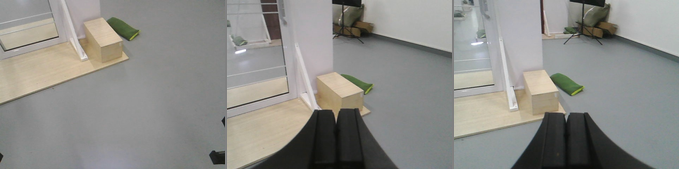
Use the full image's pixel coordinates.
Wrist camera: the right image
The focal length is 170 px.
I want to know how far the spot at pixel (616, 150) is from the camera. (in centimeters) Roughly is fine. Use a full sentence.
The depth of the spot at pixel (616, 150) is 9 cm.
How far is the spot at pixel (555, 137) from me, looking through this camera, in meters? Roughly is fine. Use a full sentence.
The spot at pixel (555, 137) sits 0.10 m from the camera.
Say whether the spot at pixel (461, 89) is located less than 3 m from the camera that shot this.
Yes.
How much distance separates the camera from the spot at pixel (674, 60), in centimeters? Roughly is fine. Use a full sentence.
The spot at pixel (674, 60) lies at roughly 285 cm from the camera.
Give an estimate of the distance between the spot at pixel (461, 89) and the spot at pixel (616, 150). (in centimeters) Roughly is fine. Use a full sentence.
A straight line from the spot at pixel (461, 89) to the spot at pixel (616, 150) would be 192 cm long.
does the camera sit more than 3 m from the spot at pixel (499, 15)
No.
